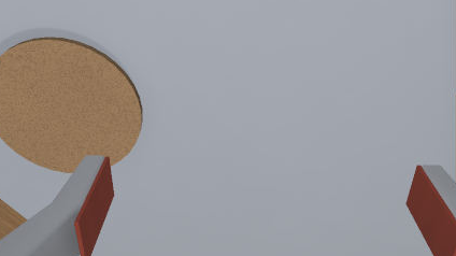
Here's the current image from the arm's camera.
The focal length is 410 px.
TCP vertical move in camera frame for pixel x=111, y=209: Down.
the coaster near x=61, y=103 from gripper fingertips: 15.6 centimetres.
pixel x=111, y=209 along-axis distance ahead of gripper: 11.5 centimetres.
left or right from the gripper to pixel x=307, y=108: Right.
